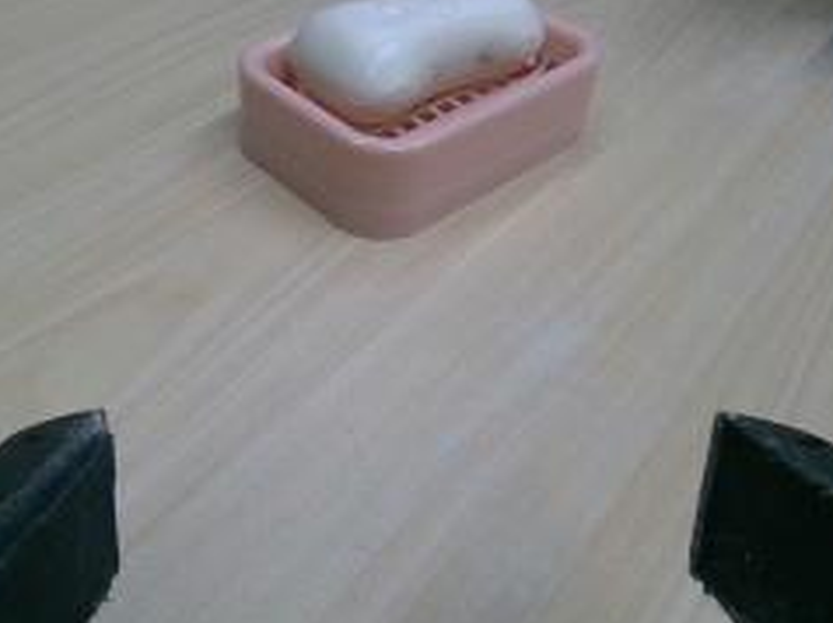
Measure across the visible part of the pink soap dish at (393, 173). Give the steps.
Physical size: about 12.9 cm
Edges: (242, 141), (581, 118)
Size in the image = sqrt((581 - 242)^2 + (141 - 118)^2) = 340 px
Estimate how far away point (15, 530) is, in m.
0.072
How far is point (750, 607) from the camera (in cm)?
8.7
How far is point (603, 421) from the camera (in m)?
0.219
